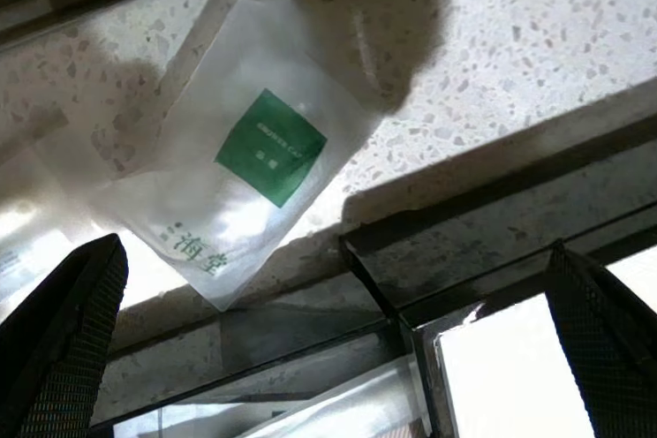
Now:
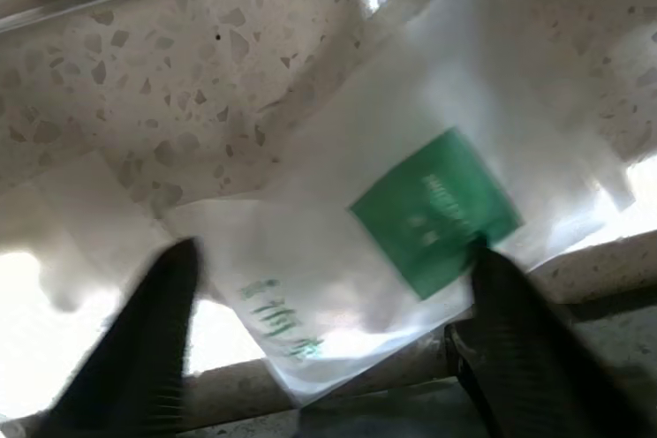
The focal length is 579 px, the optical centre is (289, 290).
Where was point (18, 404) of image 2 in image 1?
hidden
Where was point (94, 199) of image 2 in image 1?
[74, 158]
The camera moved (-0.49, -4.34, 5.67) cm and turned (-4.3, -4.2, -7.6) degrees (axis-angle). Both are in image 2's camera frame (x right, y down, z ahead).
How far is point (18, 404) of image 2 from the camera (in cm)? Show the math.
Same point in image 1: hidden, so can't triangulate
Estimated depth ≈ 15.9 cm
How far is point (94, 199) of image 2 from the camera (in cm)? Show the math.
Same point in image 1: (74, 158)
Lens distortion: small
Corrected for the turn = (74, 158) rotated by (4.3, 4.2, 7.6) degrees = (139, 90)
Parallax in y = 90 − 199 = -109 px
Pixels from centre = 90 − 290 = -200 px
Depth = (focal length × move down − pixels from centre × move ahead) / parallax = (579 × (-4.34) − (-200) × 5.67) / (-109) = (-2512.86 − (-1134)) / (-109) = -1378.86 / (-109) = 12.7 cm
